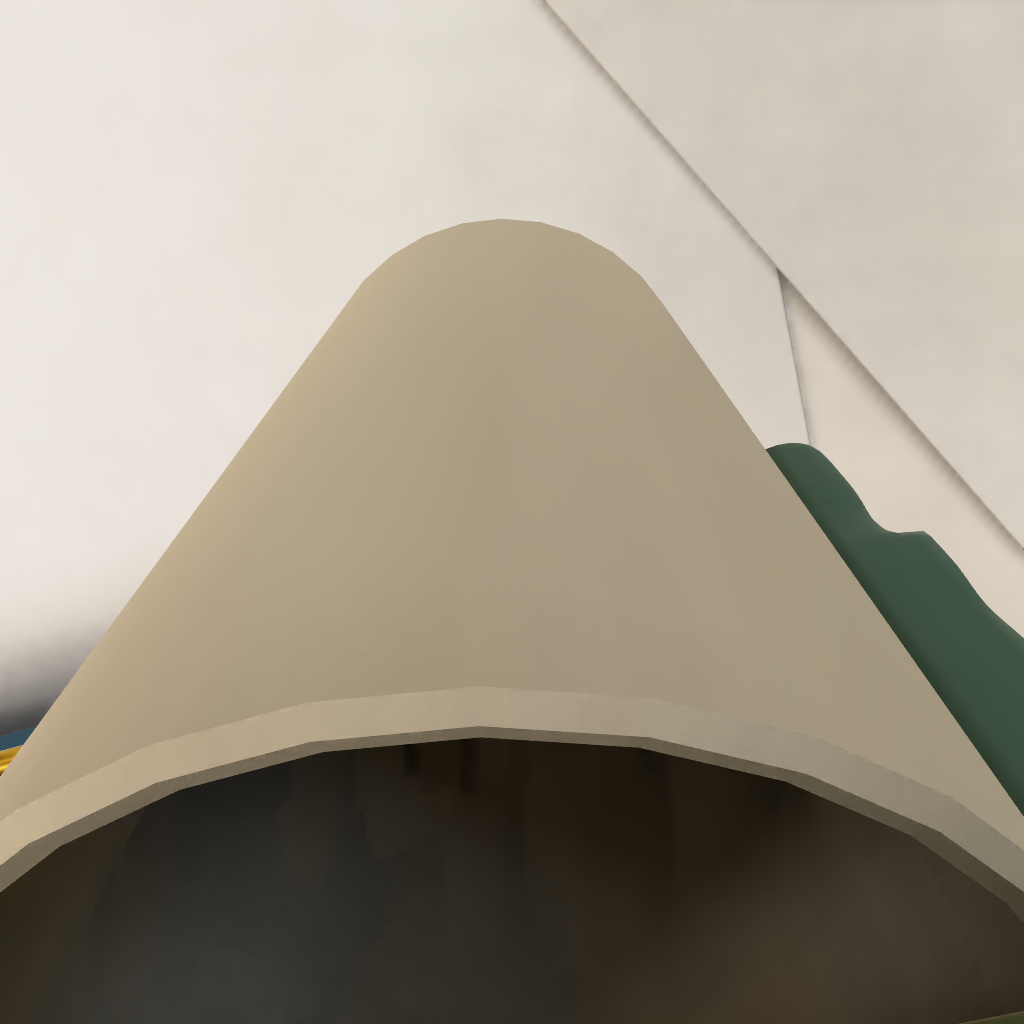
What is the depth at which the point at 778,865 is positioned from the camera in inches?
3.80

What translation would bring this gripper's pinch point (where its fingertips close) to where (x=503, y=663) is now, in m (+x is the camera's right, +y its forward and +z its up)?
(-0.002, -0.108, 0.002)

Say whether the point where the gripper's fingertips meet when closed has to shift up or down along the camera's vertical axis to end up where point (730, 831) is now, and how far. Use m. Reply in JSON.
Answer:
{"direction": "down", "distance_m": 0.029}

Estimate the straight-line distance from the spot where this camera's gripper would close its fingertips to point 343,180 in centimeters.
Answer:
23.3

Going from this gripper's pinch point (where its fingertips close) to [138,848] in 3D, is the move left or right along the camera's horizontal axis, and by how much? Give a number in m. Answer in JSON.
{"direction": "left", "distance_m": 0.036}

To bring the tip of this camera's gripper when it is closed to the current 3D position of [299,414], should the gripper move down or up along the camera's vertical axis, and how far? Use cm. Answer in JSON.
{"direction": "up", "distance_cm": 1.7}

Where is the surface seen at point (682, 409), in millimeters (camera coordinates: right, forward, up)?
(15, 80, 9)

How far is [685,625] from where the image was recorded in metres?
0.04

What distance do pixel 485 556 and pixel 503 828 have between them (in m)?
0.09

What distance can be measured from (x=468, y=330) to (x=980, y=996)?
0.07 metres

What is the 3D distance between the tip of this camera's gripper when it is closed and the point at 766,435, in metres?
0.25

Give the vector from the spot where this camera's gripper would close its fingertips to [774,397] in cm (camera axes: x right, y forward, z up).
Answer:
(10.3, 22.0, 5.4)

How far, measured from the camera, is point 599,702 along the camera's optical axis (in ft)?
0.12

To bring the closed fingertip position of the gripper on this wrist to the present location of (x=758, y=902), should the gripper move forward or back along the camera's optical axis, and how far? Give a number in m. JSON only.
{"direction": "back", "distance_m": 0.050}

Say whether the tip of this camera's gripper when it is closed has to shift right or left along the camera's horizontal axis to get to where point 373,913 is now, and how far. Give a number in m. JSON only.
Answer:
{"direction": "left", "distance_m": 0.018}

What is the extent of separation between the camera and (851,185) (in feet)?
1.08

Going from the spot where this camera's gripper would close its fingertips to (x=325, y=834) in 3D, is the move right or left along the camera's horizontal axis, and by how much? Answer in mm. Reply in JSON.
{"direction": "left", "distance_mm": 25}

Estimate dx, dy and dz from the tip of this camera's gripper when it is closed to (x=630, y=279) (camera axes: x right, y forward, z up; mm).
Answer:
(17, -2, 45)

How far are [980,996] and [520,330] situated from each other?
66mm

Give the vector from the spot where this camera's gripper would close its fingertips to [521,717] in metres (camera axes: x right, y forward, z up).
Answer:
(-0.002, -0.109, 0.000)
